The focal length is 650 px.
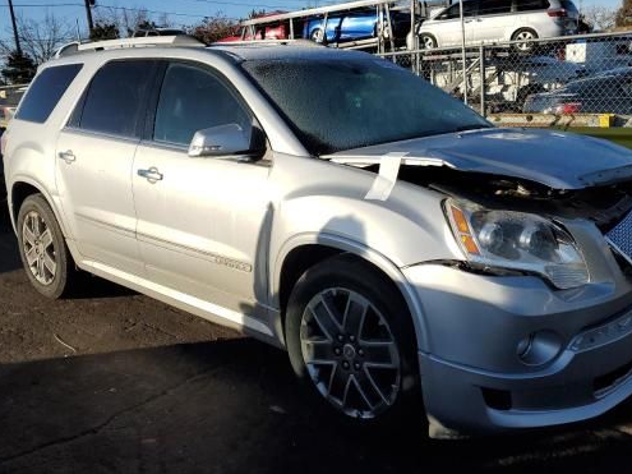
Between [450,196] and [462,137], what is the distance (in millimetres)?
873

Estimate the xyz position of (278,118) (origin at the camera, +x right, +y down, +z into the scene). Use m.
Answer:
(-0.19, -0.60, 3.28)

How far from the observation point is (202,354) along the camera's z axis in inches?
157

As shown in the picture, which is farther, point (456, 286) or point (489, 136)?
point (489, 136)

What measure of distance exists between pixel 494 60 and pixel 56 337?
9.78 m

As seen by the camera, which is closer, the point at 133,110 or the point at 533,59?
the point at 133,110

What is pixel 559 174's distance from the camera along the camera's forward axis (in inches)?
103

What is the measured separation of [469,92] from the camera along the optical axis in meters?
10.8

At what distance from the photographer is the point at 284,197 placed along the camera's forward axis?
3073 mm

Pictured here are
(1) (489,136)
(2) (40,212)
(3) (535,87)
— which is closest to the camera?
(1) (489,136)

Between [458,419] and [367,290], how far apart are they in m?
0.62

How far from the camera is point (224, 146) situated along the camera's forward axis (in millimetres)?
3165

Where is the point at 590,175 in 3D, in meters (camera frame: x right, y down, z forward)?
(1.14, -0.25, 2.66)

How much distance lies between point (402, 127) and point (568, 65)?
8684 millimetres

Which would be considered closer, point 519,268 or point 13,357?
point 519,268

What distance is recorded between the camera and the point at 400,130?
3562mm

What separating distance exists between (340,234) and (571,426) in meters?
1.29

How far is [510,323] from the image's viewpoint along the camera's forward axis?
2377 mm

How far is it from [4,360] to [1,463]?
1.24 meters

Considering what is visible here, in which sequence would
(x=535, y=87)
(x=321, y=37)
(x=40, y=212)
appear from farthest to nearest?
(x=321, y=37)
(x=535, y=87)
(x=40, y=212)

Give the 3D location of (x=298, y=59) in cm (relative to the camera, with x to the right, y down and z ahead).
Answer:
(-11, -106, 384)

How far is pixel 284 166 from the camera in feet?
10.3

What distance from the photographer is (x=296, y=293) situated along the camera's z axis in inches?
120
